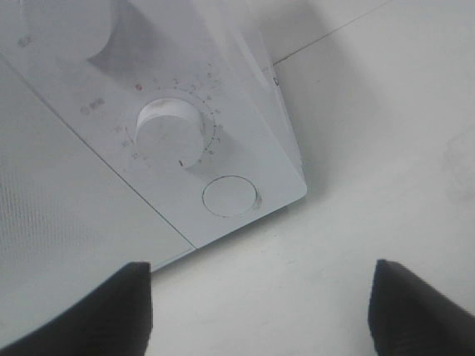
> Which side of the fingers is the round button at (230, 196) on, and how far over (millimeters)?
Left: 16 mm
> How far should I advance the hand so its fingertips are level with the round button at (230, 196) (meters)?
About 0.148 m
